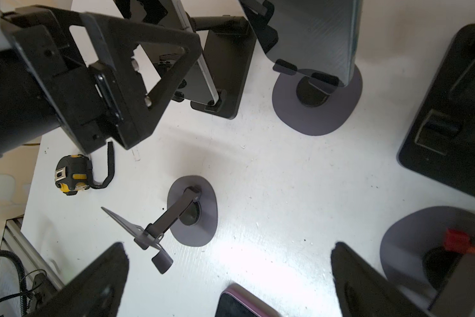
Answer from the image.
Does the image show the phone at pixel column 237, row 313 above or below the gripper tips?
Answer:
below
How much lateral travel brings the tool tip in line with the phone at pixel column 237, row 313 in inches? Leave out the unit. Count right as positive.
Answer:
0.4
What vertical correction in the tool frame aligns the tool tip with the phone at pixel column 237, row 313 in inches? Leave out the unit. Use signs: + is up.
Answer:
-6.8
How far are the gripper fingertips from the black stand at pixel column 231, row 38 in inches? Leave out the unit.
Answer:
9.4
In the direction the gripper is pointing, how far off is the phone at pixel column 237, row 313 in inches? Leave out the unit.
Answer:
2.3
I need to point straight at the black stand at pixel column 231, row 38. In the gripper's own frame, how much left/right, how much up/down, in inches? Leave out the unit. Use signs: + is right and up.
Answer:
(0.2, 2.5)
